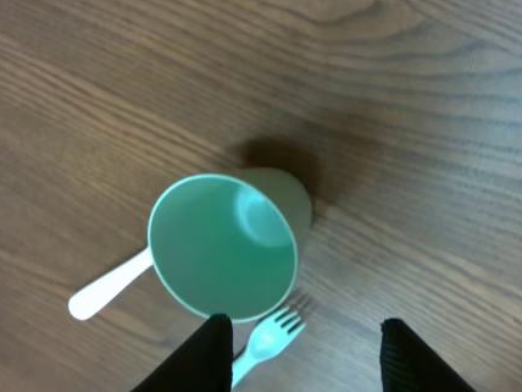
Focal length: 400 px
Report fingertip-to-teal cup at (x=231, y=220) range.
about 6.9 in
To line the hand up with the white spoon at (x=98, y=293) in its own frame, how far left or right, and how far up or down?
6.6 in to the left / 5.4 in down
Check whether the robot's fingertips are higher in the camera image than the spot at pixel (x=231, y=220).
no
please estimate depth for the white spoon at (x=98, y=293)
about 12.3 in
